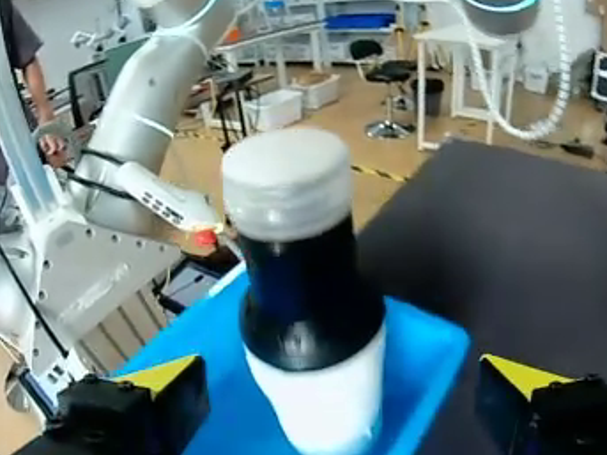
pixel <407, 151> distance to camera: 2.18 m
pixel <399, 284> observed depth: 0.33 m
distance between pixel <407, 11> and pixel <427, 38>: 2.14 m
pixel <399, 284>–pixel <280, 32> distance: 2.90 m
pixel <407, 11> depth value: 3.41 m
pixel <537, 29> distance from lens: 2.82 m
